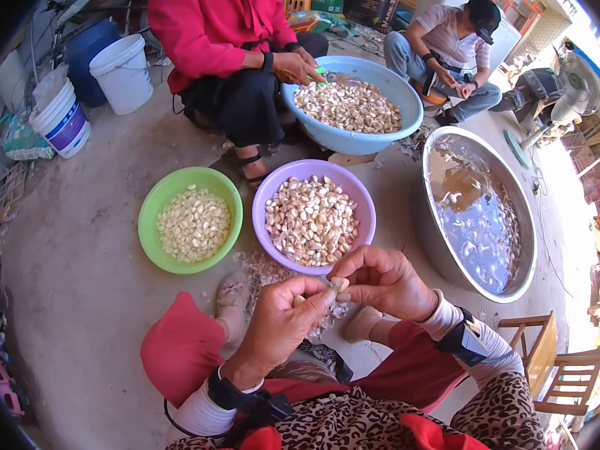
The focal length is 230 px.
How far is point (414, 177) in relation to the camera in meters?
0.90

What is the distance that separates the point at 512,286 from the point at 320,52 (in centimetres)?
117.3

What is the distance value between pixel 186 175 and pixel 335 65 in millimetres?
716

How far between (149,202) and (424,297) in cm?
75.0

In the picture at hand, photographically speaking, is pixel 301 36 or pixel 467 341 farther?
pixel 301 36

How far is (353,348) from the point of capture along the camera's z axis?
0.64 m

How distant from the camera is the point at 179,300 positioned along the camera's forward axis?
1.231ft

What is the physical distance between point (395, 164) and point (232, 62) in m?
0.78

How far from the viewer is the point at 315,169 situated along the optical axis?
752mm

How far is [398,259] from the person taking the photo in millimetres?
229

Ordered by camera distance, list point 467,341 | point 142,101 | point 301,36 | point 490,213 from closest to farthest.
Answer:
point 467,341 → point 301,36 → point 490,213 → point 142,101

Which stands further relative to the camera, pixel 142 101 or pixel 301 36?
pixel 142 101

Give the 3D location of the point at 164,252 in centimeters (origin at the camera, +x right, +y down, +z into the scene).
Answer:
(-41.8, 8.4, 61.8)

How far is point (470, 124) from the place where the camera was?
3.620ft

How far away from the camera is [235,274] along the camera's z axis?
2.105ft

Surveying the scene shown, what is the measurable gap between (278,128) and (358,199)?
36.2 centimetres

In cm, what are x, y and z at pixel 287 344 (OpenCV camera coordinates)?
(-1.3, 11.2, 19.6)

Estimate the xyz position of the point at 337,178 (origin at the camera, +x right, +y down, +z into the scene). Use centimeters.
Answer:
(12.3, -15.7, 75.0)

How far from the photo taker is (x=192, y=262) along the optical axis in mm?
636

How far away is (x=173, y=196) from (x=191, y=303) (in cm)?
43.3

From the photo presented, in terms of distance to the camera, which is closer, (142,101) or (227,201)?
(227,201)

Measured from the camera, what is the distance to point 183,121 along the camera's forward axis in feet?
2.94

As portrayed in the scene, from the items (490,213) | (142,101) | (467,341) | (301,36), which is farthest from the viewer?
(142,101)
